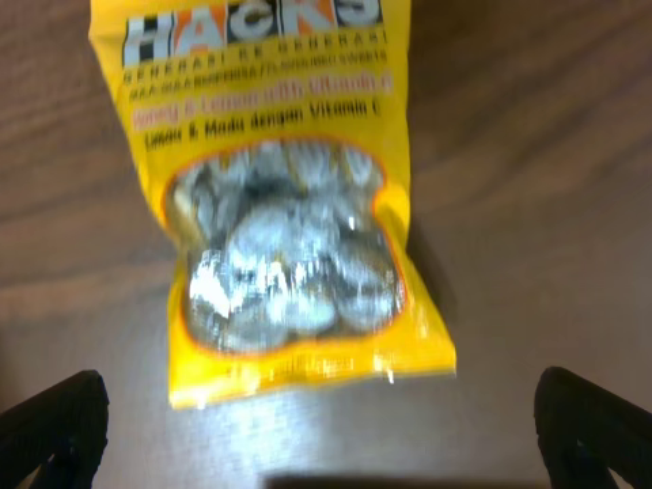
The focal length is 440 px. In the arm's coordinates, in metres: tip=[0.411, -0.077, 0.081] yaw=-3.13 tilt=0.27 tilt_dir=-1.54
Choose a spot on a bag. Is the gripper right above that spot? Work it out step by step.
Bag: pixel (279, 231)
Going straight down, the gripper lands at: (315, 314)
Offset right in the picture ~ -0.012 m
Offset up in the picture ~ 0.030 m
Picture right, in the arm's axes = (cos(yaw), sin(yaw)) = (cos(-3.13), sin(-3.13)) = (-1.000, -0.012)
Picture up, in the arm's axes = (-sin(yaw), cos(yaw)) = (0.012, -1.000)
Move = offset right * picture right + offset up * picture up = -0.012 * (-1.000, -0.012) + 0.030 * (0.012, -1.000) = (0.012, -0.030) m
New position = tip + move = (0.411, -0.077) + (0.012, -0.030) = (0.423, -0.107) m
Distance to move = sqrt(0.012**2 + (-0.030)**2) = 0.032 m
Lined up (within 0.02 m)? 0.032 >= 0.02, so no
